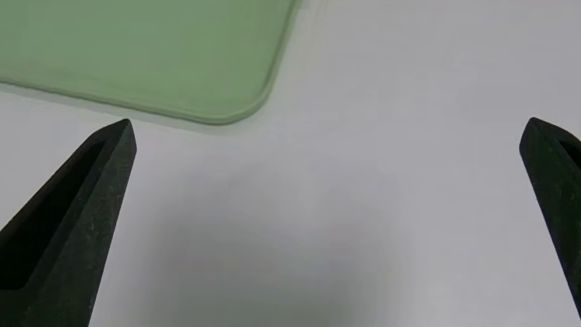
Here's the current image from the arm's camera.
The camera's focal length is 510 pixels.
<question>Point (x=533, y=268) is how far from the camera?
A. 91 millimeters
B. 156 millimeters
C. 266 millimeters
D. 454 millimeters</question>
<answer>C. 266 millimeters</answer>
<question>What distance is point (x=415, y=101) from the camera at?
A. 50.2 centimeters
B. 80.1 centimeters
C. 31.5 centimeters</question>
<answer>C. 31.5 centimeters</answer>
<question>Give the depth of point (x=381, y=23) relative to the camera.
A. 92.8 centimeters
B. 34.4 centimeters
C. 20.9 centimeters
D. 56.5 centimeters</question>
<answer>B. 34.4 centimeters</answer>
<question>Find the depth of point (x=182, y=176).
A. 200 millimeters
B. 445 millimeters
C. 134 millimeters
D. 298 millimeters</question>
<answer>D. 298 millimeters</answer>
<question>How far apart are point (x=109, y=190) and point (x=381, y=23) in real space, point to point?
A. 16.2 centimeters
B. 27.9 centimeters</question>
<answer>B. 27.9 centimeters</answer>
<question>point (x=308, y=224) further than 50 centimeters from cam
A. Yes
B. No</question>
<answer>B. No</answer>
